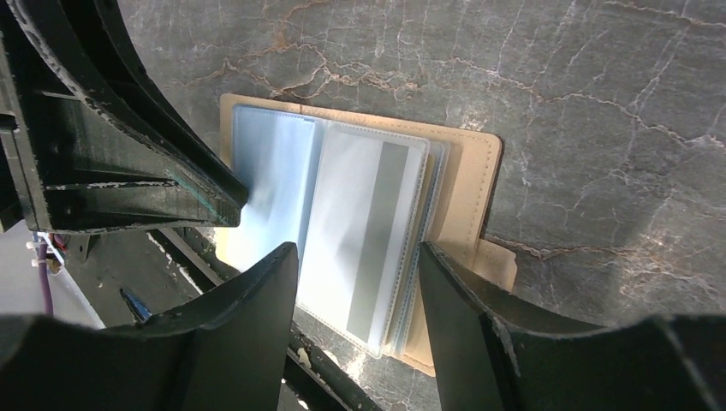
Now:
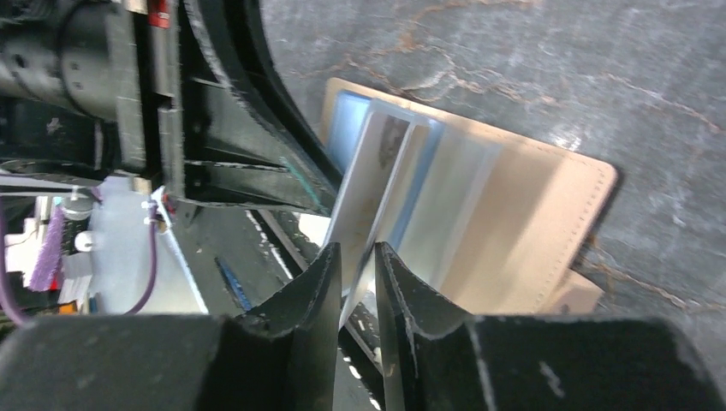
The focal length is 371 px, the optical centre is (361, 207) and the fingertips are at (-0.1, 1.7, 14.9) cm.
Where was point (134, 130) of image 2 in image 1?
out of view
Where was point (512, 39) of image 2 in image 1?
[373, 32]
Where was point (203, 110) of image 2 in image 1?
[61, 127]
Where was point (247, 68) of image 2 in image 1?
[109, 77]
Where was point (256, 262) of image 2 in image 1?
[165, 286]
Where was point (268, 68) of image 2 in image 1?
[138, 76]
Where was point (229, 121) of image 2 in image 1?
[96, 137]
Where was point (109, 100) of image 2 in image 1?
out of view
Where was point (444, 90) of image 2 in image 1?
[321, 85]
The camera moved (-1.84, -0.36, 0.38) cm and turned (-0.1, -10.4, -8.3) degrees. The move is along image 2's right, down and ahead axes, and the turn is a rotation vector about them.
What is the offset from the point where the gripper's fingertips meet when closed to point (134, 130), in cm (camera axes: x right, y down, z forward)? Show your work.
Same point in image 1: out of view, so can't triangulate
Estimated depth ~ 16.3 cm
Right of the camera = (x - centre x) * depth / focal length = (134 - 361) * 16.3 / 371 = -10.0 cm
Down from the camera = (y - centre y) * depth / focal length = (130 - 207) * 16.3 / 371 = -3.4 cm
Offset = (right, down, depth) - fingertips = (-10.0, -3.4, 16.3) - (-0.1, 1.7, 14.9) = (-9.9, -5.1, 1.4) cm
Between the fingers? no
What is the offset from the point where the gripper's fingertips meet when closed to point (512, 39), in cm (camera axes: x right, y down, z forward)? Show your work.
Same point in image 1: (373, 32)
Lens distortion: small
Without the rotation = (373, 32) rotated by (0.1, 10.4, 8.3) degrees = (468, 35)
Shift in x = 468 - 512 = -44 px
Pixels from centre = 468 - 361 = 107 px
Depth = (focal length * move right - pixels from centre * move ahead) / shift = (371 * (-1.84) - 107 * 0.38) / (-44) = (-682.64 - 40.66) / (-44) = -723.3 / (-44) = 16.4 cm
Right of the camera = (x - centre x) * depth / focal length = (512 - 361) * 16.4 / 371 = 6.7 cm
Down from the camera = (y - centre y) * depth / focal length = (39 - 207) * 16.4 / 371 = -7.4 cm
Offset = (right, down, depth) - fingertips = (6.7, -7.4, 16.4) - (-0.1, 1.7, 14.9) = (6.8, -9.1, 1.5) cm
Between the fingers? no
